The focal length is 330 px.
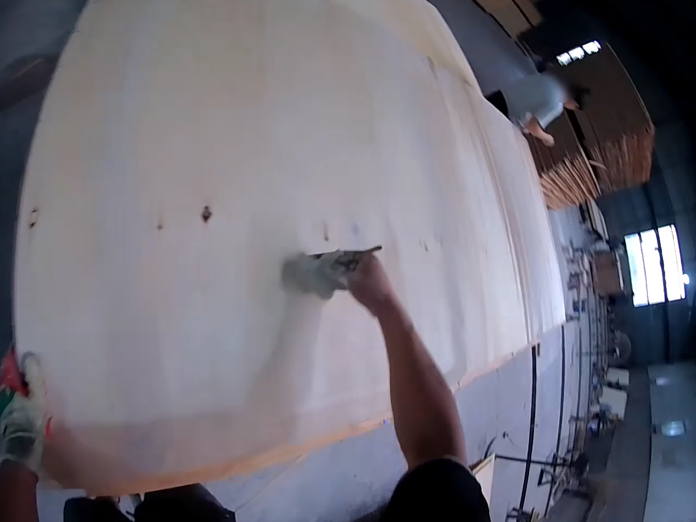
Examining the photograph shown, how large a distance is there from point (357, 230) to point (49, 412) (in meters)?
0.66

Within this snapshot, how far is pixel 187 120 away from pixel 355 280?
41.7 cm

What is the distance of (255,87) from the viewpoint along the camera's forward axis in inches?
24.07

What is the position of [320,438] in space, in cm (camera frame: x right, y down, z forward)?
(-4.5, 33.6, 56.4)

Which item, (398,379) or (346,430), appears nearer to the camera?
(398,379)

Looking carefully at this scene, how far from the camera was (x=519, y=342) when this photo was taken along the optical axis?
1.18m

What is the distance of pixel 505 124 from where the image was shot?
1.63m

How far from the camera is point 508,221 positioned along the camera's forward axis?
51.22 inches

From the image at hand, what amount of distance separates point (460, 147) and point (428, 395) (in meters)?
1.00

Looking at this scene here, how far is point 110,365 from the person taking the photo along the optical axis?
36.1 cm

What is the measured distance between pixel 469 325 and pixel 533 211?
1043mm

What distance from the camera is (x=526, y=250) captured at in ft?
4.62

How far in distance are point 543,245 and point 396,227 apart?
1317mm

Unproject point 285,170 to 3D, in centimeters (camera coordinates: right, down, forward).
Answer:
(-11.8, -17.6, 61.9)

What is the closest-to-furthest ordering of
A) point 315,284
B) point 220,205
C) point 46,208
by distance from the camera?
point 46,208 < point 220,205 < point 315,284

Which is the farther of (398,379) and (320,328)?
(320,328)

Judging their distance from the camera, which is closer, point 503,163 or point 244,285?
point 244,285

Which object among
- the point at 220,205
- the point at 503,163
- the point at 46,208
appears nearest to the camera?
the point at 46,208

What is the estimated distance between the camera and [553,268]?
1707mm

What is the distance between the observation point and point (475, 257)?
3.388 ft

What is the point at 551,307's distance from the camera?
5.191 ft

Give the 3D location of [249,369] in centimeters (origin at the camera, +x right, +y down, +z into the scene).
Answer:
(-15.7, 17.6, 50.0)

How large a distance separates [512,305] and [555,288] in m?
0.77
